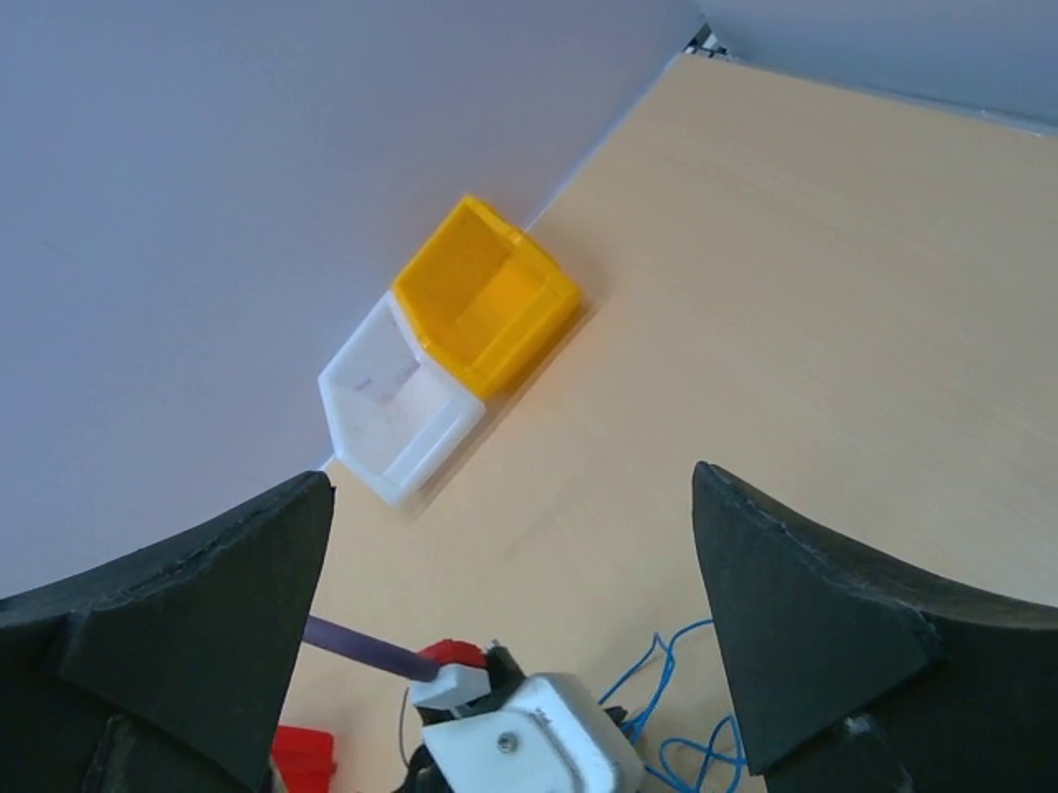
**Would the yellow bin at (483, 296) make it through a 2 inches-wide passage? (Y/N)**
N

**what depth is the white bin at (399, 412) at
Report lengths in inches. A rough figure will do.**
26 inches

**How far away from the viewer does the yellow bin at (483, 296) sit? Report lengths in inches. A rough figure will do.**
26 inches

